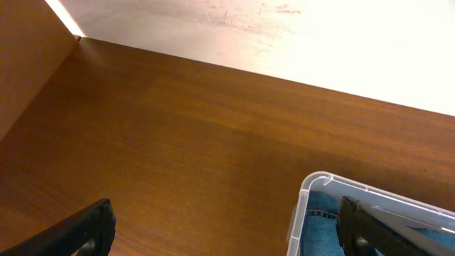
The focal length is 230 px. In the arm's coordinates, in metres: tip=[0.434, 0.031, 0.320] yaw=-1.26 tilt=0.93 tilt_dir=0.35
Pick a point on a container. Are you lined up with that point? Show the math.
Container: pixel (419, 215)
Going straight down, the gripper lands at: (235, 237)
Offset right in the image: about 0.230 m
Offset up in the image: about 0.022 m
Image right, in the arm's axes = (cos(yaw), sin(yaw)) = (cos(-1.26), sin(-1.26)) = (0.306, -0.952)
Image up, in the arm's axes = (-sin(yaw), cos(yaw)) = (0.952, 0.306)
Move = offset right * image right + offset up * image up = 0.230 * (0.306, -0.952) + 0.022 * (0.952, 0.306) = (0.091, -0.212) m
Goal = tip + move = (0.434, 0.031) + (0.091, -0.212) = (0.525, -0.181) m
Length of the move = sqrt(0.091^2 + (-0.212)^2) = 0.231 m
Lined up (within 0.02 m)? 0.231 >= 0.02, so no
